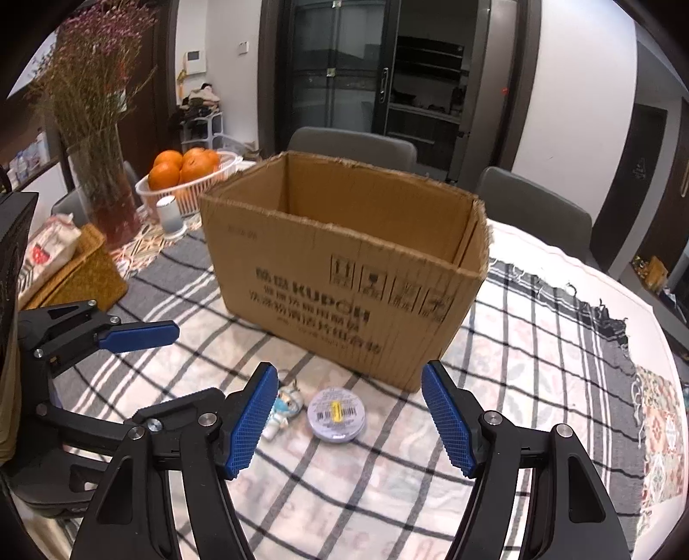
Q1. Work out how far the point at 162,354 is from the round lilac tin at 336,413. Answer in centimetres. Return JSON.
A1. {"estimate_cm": 21.0}

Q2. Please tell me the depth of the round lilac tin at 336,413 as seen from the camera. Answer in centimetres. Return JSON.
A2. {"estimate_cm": 20.7}

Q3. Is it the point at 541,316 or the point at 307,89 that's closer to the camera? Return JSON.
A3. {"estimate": "point at 541,316"}

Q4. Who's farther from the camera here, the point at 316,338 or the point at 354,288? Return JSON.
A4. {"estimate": "point at 316,338"}

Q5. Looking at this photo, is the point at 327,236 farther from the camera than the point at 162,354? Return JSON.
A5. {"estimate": false}

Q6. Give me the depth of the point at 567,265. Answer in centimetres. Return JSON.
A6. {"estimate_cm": 45.2}

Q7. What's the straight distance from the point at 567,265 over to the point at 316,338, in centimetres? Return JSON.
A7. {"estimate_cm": 58.1}

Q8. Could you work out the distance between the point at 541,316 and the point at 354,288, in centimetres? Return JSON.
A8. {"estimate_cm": 33.3}

